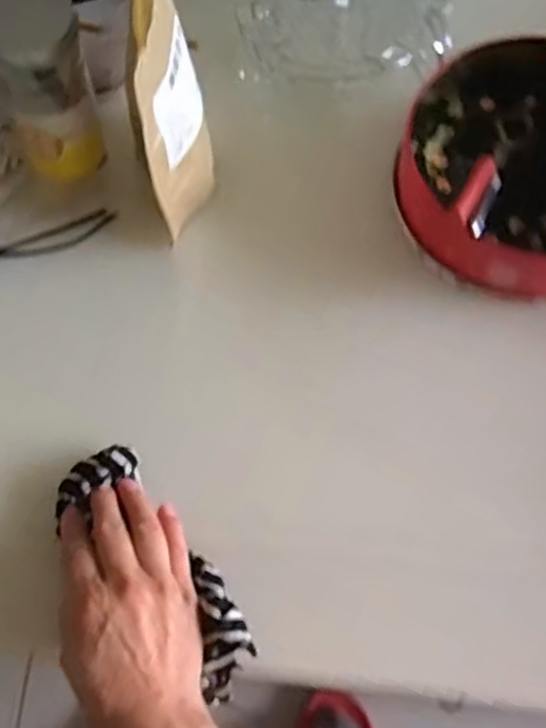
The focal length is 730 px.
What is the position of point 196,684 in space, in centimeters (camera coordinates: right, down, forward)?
(-4.4, 18.2, 40.5)

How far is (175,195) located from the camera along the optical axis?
20.34 inches

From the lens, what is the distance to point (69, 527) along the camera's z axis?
0.444 metres

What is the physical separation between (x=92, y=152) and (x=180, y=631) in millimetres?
346

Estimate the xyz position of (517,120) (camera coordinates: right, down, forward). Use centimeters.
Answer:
(19.0, -19.0, 59.0)

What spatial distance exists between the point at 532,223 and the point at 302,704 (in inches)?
22.18

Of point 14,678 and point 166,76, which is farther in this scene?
point 14,678

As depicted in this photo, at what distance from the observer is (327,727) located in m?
0.769

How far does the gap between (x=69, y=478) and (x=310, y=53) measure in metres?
0.405

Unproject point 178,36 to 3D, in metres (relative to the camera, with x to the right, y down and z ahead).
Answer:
(-0.059, -0.201, 0.455)

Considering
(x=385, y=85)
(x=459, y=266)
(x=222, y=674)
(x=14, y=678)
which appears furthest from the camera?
(x=14, y=678)

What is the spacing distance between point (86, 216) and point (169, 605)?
0.294 meters

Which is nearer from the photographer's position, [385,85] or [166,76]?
[166,76]

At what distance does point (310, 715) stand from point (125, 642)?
475mm

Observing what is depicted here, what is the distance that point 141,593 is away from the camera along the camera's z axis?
0.401 metres

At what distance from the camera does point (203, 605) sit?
16.79 inches

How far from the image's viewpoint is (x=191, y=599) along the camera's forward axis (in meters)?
0.424

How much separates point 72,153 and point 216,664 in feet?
1.203

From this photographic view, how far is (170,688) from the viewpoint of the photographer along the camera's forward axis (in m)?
0.386

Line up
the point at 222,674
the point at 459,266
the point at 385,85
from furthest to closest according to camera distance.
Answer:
the point at 385,85 > the point at 459,266 > the point at 222,674

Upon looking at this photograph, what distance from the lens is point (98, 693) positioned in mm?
380

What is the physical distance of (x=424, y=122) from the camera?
1.958 ft

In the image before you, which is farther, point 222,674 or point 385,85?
point 385,85
